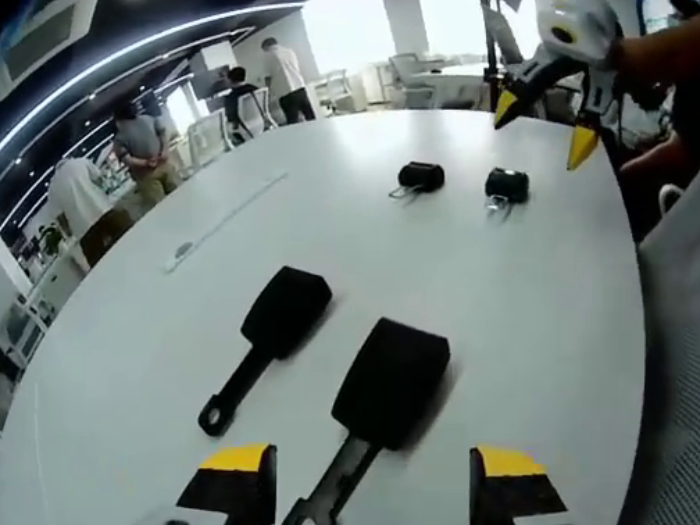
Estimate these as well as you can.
Out of the surface at [497, 334] and the surface at [293, 71], closest to the camera is the surface at [497, 334].
The surface at [189, 325] lies at a distance from the surface at [189, 147] of about 242.5 cm.
The surface at [189, 147] is at a depth of 211.6 cm.
Measured from the camera, the surface at [189, 325] is 29.5 cm away.
The distance between the camera and the surface at [261, 500] comes out to 6.5 cm.
